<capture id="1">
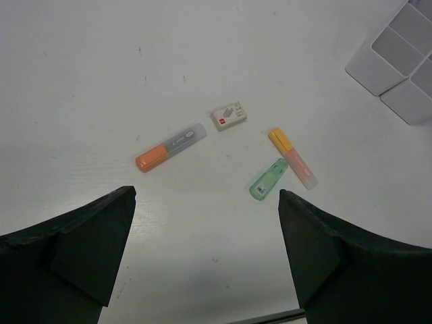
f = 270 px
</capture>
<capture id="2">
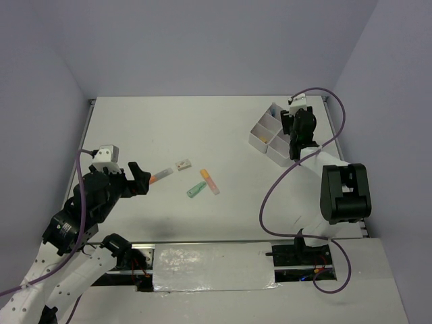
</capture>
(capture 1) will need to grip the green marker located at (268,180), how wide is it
Looks like 2.6 centimeters.
